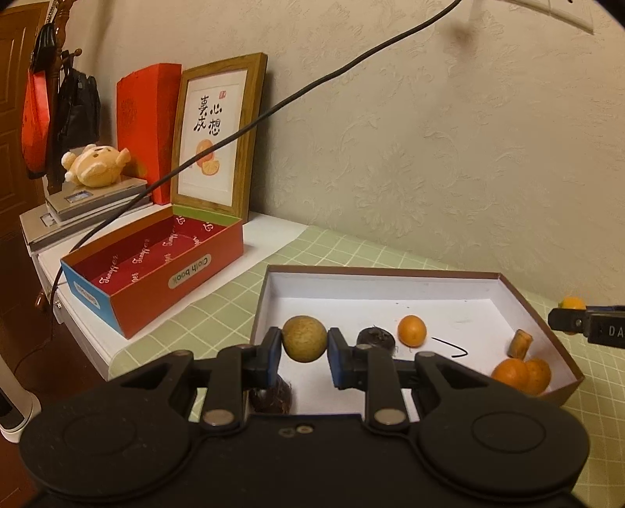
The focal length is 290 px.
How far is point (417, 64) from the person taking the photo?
0.365m

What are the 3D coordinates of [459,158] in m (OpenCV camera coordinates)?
(0.246, -0.172, 0.402)

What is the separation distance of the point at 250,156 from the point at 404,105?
0.975ft

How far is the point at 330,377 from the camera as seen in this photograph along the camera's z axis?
0.847 ft

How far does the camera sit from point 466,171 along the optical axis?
15.90 inches

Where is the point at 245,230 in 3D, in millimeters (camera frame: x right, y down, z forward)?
(-117, -66, 546)

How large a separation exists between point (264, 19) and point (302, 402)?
0.667 meters

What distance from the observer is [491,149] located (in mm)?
367

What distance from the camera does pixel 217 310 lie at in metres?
0.334

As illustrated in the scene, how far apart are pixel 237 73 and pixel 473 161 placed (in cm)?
46.5

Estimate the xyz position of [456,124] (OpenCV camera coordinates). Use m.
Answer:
(0.237, -0.223, 0.381)

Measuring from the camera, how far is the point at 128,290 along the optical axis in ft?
0.873

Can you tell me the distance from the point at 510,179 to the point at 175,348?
1.712 feet

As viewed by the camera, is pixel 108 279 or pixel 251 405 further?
pixel 108 279

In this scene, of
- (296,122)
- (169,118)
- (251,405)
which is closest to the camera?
(251,405)

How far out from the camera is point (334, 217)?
1.843ft

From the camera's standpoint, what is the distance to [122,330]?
267 millimetres

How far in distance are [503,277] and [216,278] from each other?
0.410m

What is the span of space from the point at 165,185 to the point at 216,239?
392 mm

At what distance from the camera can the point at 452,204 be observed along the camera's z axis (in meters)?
0.439

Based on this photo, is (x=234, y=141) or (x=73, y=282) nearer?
(x=73, y=282)

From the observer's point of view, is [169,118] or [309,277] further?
[169,118]

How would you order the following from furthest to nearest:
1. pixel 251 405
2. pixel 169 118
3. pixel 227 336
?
pixel 169 118 → pixel 227 336 → pixel 251 405
